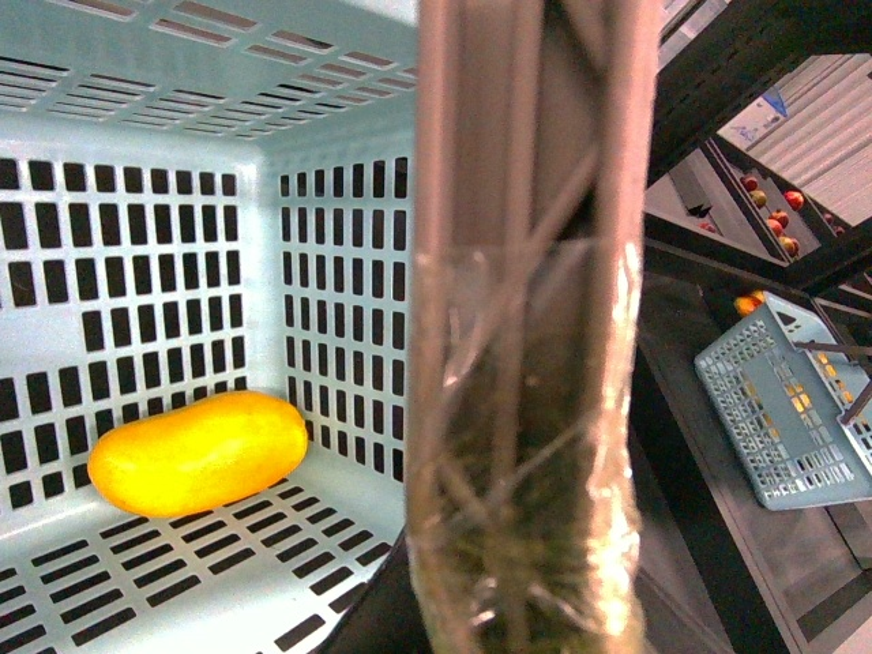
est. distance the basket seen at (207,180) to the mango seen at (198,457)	153mm.
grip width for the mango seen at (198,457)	56mm.
